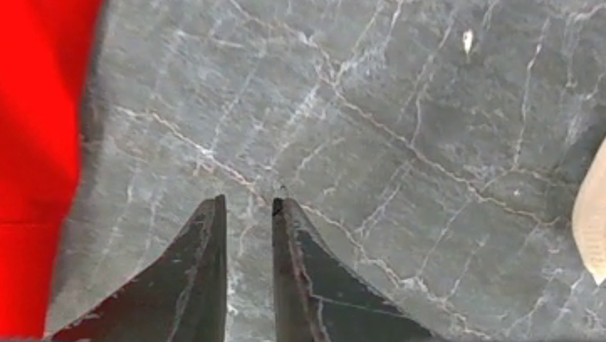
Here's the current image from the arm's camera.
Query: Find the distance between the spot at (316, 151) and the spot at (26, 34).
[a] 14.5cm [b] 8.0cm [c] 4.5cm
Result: [b] 8.0cm
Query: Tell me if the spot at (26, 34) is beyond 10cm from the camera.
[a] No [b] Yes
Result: [b] Yes
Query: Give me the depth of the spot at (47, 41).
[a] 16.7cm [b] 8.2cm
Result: [a] 16.7cm
